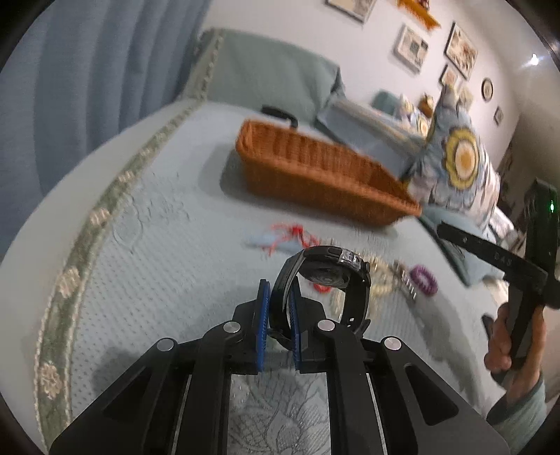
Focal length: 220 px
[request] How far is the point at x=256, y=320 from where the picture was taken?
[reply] ~8.4cm.
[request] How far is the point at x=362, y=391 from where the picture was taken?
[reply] ~4.6cm.
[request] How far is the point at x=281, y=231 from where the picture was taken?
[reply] ~23.9cm.
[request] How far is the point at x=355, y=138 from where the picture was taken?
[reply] ~78.7cm.
